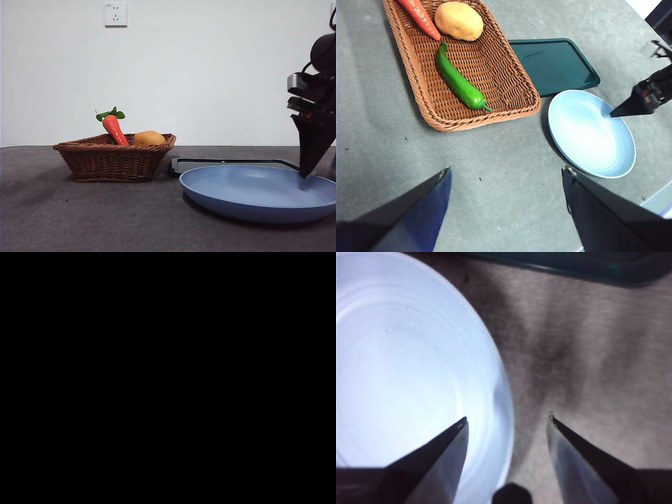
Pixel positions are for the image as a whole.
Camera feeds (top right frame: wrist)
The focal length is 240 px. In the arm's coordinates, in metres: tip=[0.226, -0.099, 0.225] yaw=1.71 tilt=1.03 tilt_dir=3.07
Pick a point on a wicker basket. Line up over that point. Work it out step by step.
Wicker basket: pixel (430, 113)
Where the gripper would land: (451, 246)
Offset right in the image ≈ -0.057 m
Offset up in the image ≈ 0.142 m
Image right, in the arm's axes = (cos(yaw), sin(yaw)) = (cos(1.71), sin(1.71)) = (-0.139, 0.990)
Image up, in the arm's axes = (-sin(yaw), cos(yaw)) = (-0.990, -0.139)
Move = offset right · image right + offset up · image up = -0.057 · (-0.139, 0.990) + 0.142 · (-0.990, -0.139) = (-0.133, -0.076) m
Target = tip + move = (0.226, -0.099) + (-0.133, -0.076) = (0.093, -0.175) m
Distance to move = √((-0.133)² + (-0.076)²) = 0.153 m
Lined up before moving (within 0.02 m)? 0.153 ≥ 0.02, so no
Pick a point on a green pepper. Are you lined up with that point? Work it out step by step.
Green pepper: pixel (460, 82)
Where the gripper would land: (451, 246)
Offset right in the image ≈ -0.026 m (measured in the arm's xy plane; from this camera angle, the point appears right of the landing spot)
Offset up in the image ≈ 0.232 m
Image right, in the arm's axes = (cos(yaw), sin(yaw)) = (cos(1.71), sin(1.71)) = (-0.139, 0.990)
Image up, in the arm's axes = (-sin(yaw), cos(yaw)) = (-0.990, -0.139)
Move = offset right · image right + offset up · image up = -0.026 · (-0.139, 0.990) + 0.232 · (-0.990, -0.139) = (-0.226, -0.058) m
Target = tip + move = (0.226, -0.099) + (-0.226, -0.058) = (0.000, -0.157) m
Distance to move = √((-0.226)² + (-0.058)²) = 0.233 m
Lined up (within 0.02 m)? 0.233 ≥ 0.02, so no
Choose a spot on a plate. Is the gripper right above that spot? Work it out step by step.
Plate: pixel (587, 136)
Where the gripper would land: (451, 246)
Offset right in the image ≈ 0.246 m
Offset up in the image ≈ 0.216 m
Image right, in the arm's axes = (cos(yaw), sin(yaw)) = (cos(1.71), sin(1.71)) = (-0.139, 0.990)
Image up, in the arm's axes = (-sin(yaw), cos(yaw)) = (-0.990, -0.139)
Move = offset right · image right + offset up · image up = 0.246 · (-0.139, 0.990) + 0.216 · (-0.990, -0.139) = (-0.248, 0.214) m
Target = tip + move = (0.226, -0.099) + (-0.248, 0.214) = (-0.022, 0.115) m
Distance to move = √((-0.248)² + 0.214²) = 0.328 m
Lined up (within 0.02 m)? 0.328 ≥ 0.02, so no
